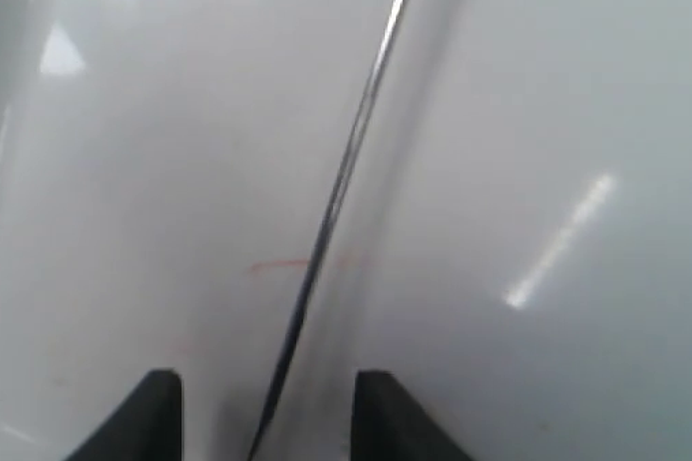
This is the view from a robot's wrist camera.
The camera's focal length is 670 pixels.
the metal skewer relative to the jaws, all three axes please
right: 2.0 centimeters, up: 6.0 centimeters, forward: 2.0 centimeters
